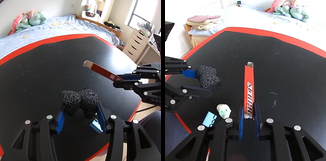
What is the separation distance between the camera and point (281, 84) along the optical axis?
21.0cm

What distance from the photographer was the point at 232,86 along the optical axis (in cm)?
22.0

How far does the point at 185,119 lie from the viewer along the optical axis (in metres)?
0.172

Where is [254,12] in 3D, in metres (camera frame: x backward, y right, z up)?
(-0.966, 0.110, 0.936)

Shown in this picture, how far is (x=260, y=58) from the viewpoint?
27.4cm

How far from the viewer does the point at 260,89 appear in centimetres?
20.7

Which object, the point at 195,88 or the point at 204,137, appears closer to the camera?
the point at 204,137

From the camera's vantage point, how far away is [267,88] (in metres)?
0.206

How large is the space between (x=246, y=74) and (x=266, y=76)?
99 mm

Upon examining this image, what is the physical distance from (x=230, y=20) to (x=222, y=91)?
2.792ft

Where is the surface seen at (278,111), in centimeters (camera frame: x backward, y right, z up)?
(-17.0, 6.9, -6.4)

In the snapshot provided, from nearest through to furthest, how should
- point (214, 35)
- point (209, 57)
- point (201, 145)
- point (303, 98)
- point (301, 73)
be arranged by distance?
1. point (201, 145)
2. point (303, 98)
3. point (301, 73)
4. point (209, 57)
5. point (214, 35)

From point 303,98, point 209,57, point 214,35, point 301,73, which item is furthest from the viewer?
point 214,35

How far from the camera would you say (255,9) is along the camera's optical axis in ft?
3.727

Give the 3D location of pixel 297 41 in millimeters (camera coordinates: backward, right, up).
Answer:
(-338, 242, 184)

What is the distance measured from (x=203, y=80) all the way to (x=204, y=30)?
76.8cm

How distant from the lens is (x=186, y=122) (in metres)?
0.167

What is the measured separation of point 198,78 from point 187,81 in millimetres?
147

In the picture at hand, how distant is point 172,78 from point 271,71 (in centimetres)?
36.5

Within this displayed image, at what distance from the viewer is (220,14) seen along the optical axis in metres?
0.814

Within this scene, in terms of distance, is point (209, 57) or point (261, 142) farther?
point (209, 57)

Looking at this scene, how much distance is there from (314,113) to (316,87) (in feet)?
0.260

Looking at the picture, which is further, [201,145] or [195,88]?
[195,88]
